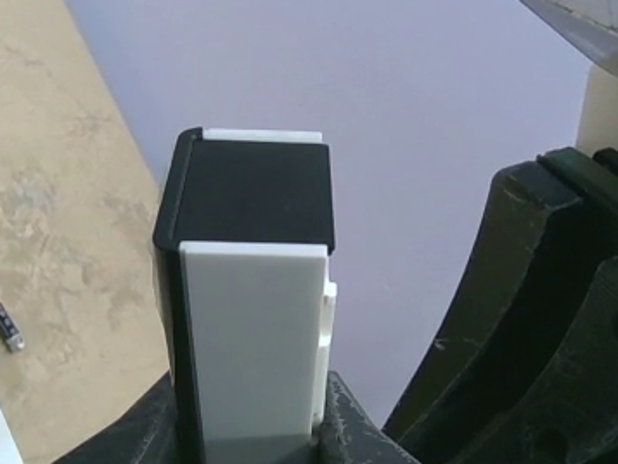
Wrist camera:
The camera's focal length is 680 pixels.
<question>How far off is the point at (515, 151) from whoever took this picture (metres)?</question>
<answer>0.693 metres</answer>
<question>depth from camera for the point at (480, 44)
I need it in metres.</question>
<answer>0.693 metres</answer>
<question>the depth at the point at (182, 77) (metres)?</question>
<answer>0.767 metres</answer>
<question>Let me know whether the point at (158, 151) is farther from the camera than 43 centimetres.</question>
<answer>yes</answer>
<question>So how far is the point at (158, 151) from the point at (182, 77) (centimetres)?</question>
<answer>8.8 centimetres</answer>
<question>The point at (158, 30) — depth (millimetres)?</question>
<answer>769 millimetres</answer>
